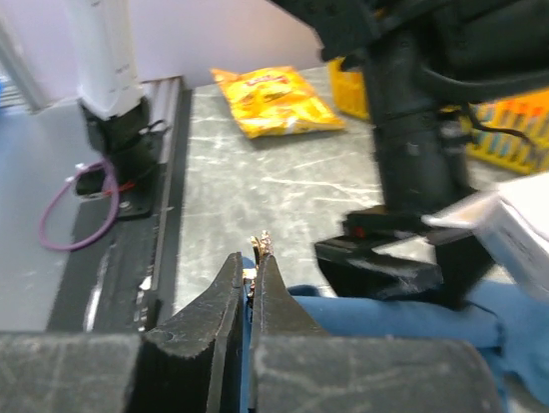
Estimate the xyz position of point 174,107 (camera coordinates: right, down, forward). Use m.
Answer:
(-0.191, -0.188, 0.746)

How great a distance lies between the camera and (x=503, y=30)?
18.2 cm

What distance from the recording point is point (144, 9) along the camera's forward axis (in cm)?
72.2

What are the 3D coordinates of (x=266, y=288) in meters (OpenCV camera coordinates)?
(-0.002, 0.022, 0.104)

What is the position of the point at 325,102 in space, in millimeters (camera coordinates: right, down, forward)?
(91, -185, 703)

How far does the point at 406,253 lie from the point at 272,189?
0.206 m

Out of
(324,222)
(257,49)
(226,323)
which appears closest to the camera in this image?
(226,323)

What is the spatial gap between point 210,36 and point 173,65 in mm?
102

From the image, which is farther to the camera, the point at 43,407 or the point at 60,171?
the point at 60,171

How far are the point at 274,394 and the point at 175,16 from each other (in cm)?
81.6

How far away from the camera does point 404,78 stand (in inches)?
8.74

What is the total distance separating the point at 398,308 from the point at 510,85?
0.152m

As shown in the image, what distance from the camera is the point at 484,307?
14.36 inches

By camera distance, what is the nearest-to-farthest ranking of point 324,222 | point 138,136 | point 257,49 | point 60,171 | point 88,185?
point 324,222 < point 138,136 < point 88,185 < point 60,171 < point 257,49

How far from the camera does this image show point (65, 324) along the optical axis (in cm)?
44.4

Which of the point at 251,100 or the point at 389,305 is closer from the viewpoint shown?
the point at 389,305

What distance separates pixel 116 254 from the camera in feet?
1.673

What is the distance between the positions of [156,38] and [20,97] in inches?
12.12

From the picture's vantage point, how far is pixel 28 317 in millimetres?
456

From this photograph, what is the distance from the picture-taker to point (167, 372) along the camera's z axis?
0.042 m

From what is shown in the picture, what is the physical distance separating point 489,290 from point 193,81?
686 millimetres

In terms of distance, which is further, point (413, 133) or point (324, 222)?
point (324, 222)

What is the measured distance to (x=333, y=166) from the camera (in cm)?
58.4
